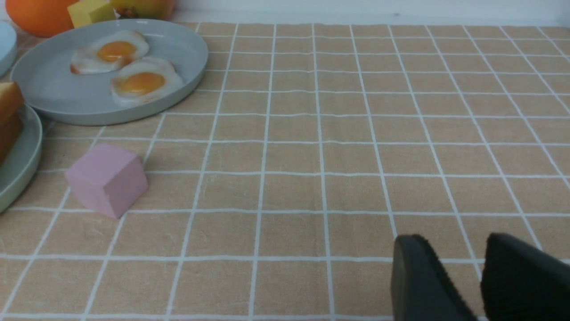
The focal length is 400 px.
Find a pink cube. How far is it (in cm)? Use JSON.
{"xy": [106, 178], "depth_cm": 26.7}
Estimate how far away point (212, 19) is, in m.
0.518
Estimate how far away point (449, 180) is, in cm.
31.6
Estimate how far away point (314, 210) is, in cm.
29.3
